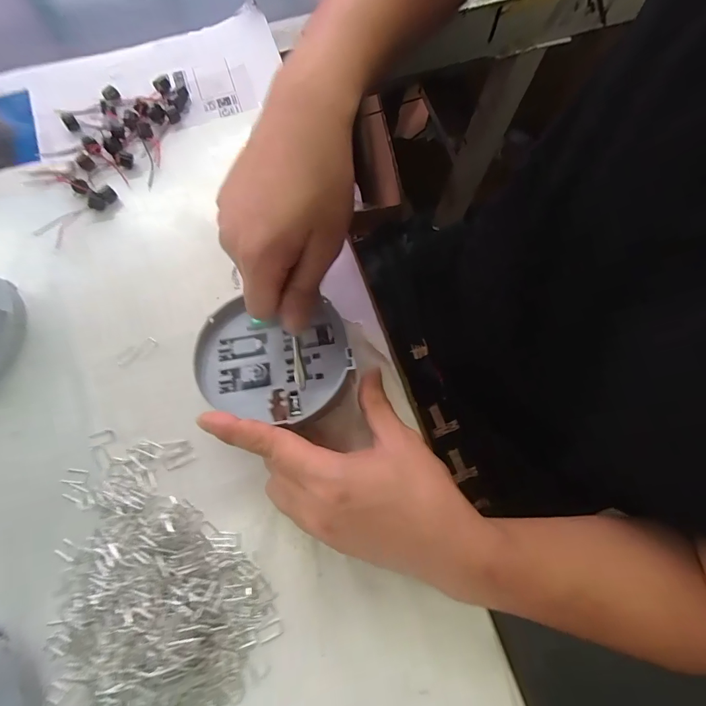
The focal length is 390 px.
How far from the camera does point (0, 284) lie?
288 mm

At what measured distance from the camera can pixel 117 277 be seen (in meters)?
0.30

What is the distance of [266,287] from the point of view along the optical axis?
22.9cm

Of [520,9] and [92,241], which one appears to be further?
[520,9]

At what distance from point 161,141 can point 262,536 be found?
0.33 meters

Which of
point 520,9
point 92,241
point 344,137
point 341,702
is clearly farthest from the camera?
point 520,9

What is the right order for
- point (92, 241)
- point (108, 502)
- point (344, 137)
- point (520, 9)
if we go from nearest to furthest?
1. point (344, 137)
2. point (108, 502)
3. point (92, 241)
4. point (520, 9)

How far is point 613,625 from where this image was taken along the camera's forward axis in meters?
0.24

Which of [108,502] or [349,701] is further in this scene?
[108,502]

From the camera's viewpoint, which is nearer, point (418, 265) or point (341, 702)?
point (341, 702)

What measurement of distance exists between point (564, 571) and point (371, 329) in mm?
191

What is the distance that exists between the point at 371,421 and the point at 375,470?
0.04 metres

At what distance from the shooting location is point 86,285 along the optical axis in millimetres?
301

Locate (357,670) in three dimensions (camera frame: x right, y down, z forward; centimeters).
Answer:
(0.3, 19.6, 24.3)

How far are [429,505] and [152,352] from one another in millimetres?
222

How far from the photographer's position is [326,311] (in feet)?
0.93

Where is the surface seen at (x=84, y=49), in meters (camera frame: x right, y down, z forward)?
(-1.046, -1.185, 1.526)

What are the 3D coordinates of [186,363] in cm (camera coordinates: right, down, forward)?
(-12.3, 0.8, 28.9)

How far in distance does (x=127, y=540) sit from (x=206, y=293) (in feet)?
0.58

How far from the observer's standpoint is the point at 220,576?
25.0 centimetres

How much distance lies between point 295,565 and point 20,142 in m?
0.41

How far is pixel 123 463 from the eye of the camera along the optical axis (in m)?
0.27

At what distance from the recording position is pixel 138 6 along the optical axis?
1227 millimetres
